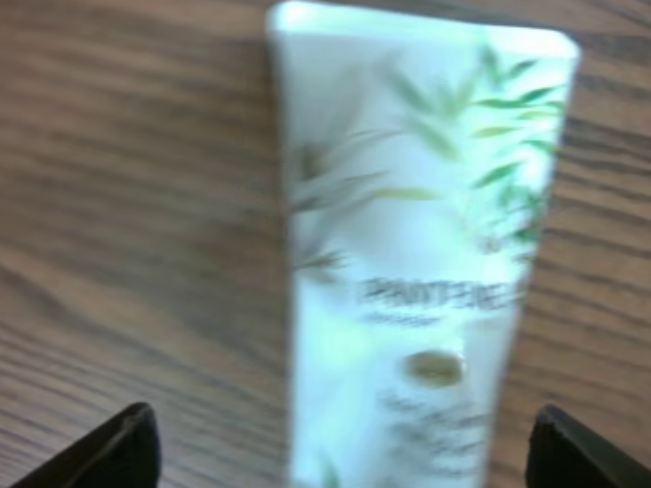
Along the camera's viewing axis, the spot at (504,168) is 14.5 cm out.
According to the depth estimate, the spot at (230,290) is 16.1 cm from the camera.
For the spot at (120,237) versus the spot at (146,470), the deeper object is the spot at (120,237).
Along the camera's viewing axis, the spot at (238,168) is 15.5 cm out.
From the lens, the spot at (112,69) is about 15.1 cm away.
